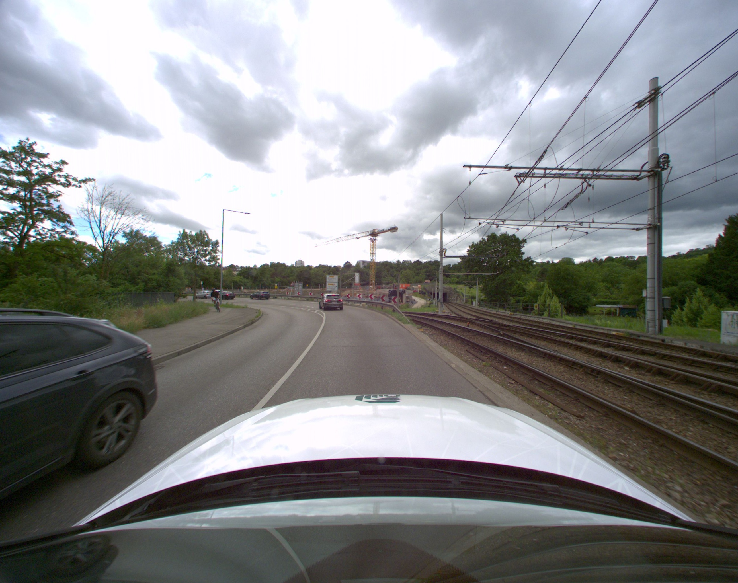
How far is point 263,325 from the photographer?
1503 centimetres

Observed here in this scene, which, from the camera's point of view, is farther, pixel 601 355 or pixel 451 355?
pixel 601 355

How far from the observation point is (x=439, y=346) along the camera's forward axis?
846cm

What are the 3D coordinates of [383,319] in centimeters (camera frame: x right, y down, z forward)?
(62, 182, 1736)

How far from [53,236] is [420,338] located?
29524 millimetres

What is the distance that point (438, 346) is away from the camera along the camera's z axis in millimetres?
8439

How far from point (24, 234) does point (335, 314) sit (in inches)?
858

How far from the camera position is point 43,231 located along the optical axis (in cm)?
2090

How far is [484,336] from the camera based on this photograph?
38.4 feet

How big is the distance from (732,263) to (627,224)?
61.2 m

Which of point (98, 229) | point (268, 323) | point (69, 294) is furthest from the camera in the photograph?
point (98, 229)

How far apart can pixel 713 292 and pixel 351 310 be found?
57.2 m

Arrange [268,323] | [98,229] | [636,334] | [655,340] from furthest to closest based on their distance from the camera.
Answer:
[98,229] > [268,323] > [636,334] > [655,340]

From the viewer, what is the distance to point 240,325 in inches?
547

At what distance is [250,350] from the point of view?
813 cm

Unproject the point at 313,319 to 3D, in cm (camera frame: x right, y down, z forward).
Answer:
(-386, 187, 1751)

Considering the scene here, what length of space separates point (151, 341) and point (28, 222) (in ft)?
83.5

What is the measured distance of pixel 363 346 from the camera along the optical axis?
27.5ft

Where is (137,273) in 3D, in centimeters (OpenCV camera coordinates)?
(-1975, -132, 2310)

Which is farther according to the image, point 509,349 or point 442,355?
point 509,349

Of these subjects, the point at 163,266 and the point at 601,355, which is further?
the point at 163,266

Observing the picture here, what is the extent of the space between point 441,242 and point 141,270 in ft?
96.5

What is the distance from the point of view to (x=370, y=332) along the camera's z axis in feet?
37.4
